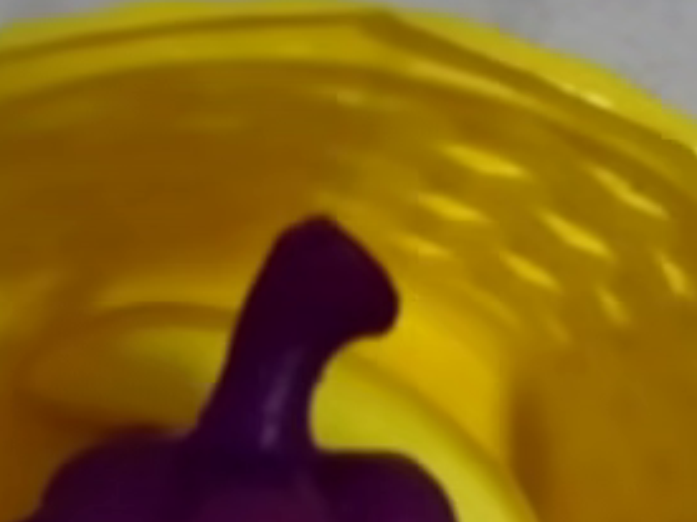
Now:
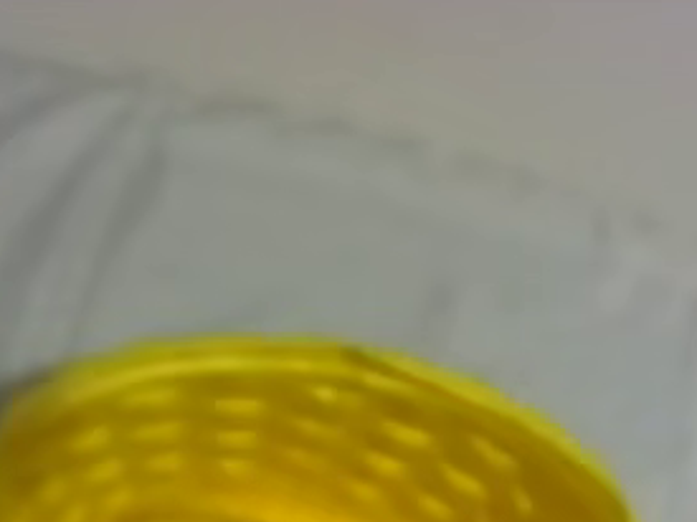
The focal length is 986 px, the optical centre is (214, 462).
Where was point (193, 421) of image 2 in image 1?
[133, 156]
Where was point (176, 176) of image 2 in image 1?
out of view
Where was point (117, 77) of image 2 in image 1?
out of view
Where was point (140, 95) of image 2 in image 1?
out of view
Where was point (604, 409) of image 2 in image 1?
out of view
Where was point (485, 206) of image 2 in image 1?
out of view
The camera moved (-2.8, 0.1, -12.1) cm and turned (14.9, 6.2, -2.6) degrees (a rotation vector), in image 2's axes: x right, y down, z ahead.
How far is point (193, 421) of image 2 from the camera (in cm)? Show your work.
Match in image 1: (133, 156)
Lens distortion: too large to triangulate
Estimated depth ≈ 31.3 cm
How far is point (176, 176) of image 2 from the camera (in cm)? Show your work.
Match in image 1: out of view, so can't triangulate
Estimated depth ≈ 42.6 cm
